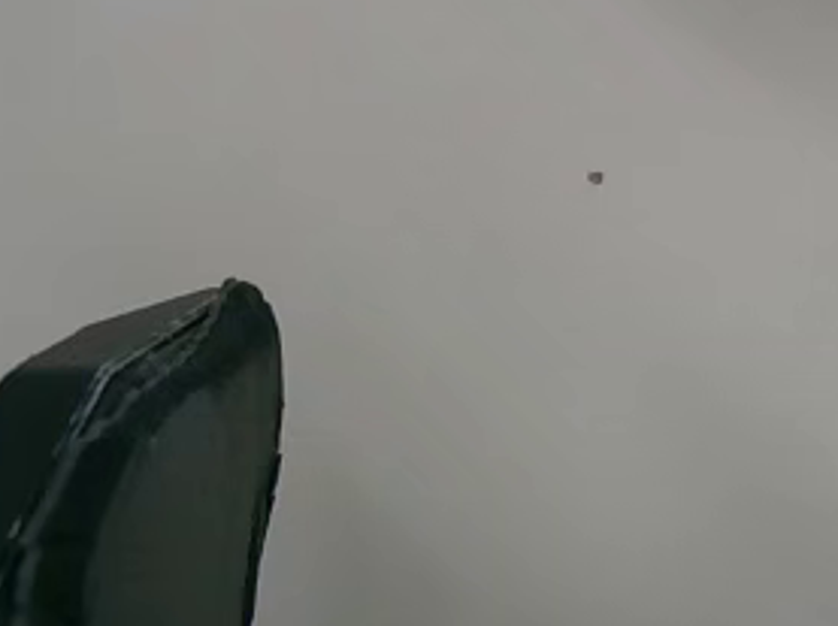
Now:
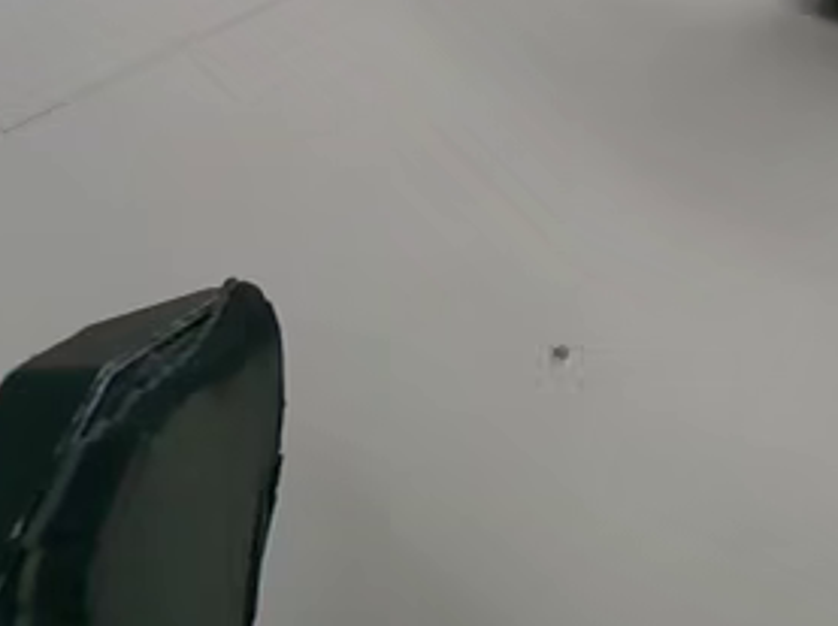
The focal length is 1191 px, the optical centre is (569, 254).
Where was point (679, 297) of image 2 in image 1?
[708, 138]
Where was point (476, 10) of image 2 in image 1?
out of view
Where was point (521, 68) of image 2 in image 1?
out of view
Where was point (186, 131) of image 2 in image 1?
out of view
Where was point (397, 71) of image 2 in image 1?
out of view
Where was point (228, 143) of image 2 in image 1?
out of view
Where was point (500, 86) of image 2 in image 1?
out of view
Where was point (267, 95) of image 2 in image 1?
out of view
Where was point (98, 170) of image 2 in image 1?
out of view
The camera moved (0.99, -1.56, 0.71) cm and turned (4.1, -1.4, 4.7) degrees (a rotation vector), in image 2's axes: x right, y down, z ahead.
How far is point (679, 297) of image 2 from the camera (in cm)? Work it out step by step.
In image 1: (708, 138)
Lens distortion: small
With the camera's turn undone = (708, 138) rotated by (-4.1, 1.4, -4.7) degrees = (730, 211)
Shift in y = 211 - 297 = -86 px
Pixels from centre = 211 - 254 = -43 px
Depth = (focal length * move down - pixels from centre * move ahead) / shift = (1191 * (-1.56) - (-43) * 0.71) / (-86) = (-1857.96 - (-30.53)) / (-86) = -1827.43 / (-86) = 21.2 cm
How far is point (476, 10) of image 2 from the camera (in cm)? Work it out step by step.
In image 1: out of view, so can't triangulate
Depth by eye ≈ 27.0 cm
